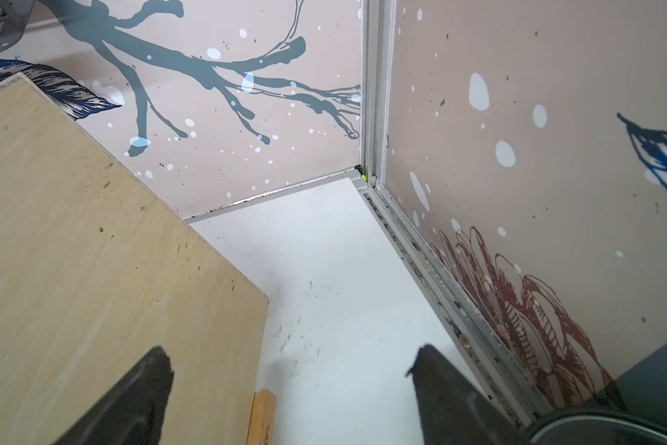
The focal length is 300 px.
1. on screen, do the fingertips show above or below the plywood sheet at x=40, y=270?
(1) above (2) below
2
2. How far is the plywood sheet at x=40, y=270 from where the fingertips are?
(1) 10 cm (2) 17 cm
2
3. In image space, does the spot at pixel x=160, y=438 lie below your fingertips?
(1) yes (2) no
1
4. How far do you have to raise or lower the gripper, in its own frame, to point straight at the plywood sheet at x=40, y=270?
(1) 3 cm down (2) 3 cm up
1
